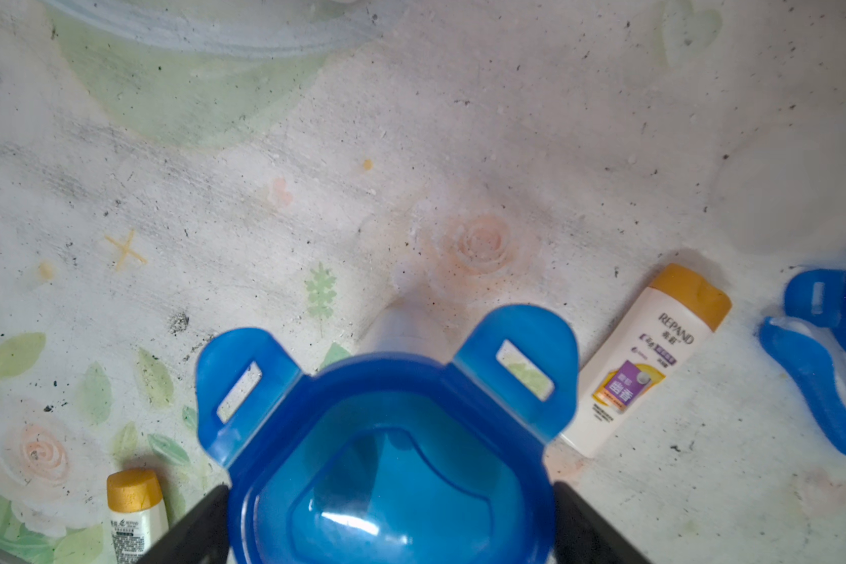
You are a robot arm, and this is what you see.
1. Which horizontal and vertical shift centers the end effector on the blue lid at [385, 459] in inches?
left by 0.0 inches, up by 0.7 inches
